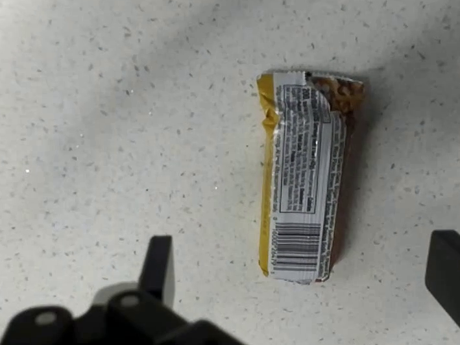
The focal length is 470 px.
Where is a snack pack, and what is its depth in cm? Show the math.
Location: (301, 184)
Endpoints: (309, 72), (309, 283)
Span in pixels = 283 − 72 = 211 px
True span ≈ 12.0 cm
Distance = focal length × true span ÷ span in pixels = 470 × 12.0 ÷ 211 = 26.7 cm
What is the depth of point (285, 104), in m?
0.240
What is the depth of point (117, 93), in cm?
25.7
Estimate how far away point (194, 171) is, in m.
0.276
